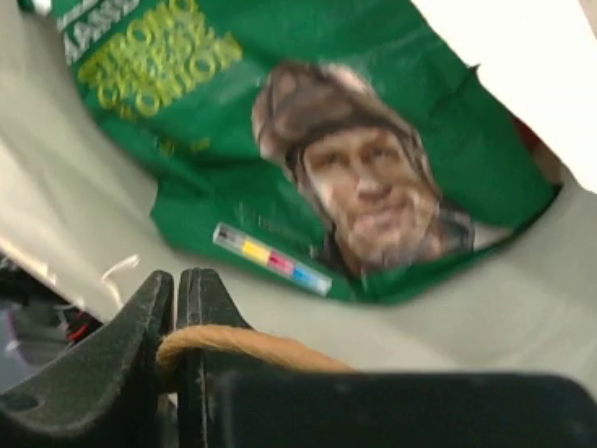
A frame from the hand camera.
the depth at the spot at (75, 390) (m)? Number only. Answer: 0.074
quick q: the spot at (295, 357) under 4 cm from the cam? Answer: No
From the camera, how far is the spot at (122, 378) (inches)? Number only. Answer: 3.2
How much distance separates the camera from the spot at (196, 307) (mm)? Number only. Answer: 114
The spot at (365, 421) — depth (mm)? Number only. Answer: 34
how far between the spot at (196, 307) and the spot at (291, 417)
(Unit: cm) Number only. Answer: 7.8
